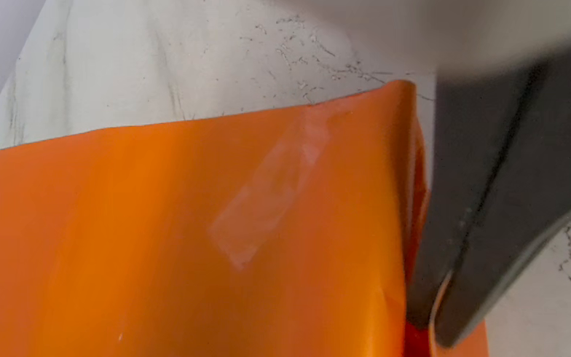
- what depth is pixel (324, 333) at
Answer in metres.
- 0.117m.
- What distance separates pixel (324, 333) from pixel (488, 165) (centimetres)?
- 5.3cm.
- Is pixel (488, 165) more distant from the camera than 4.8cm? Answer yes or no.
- Yes.
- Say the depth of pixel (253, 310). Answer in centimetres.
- 13.0cm.
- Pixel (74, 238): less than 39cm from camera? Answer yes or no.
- Yes.
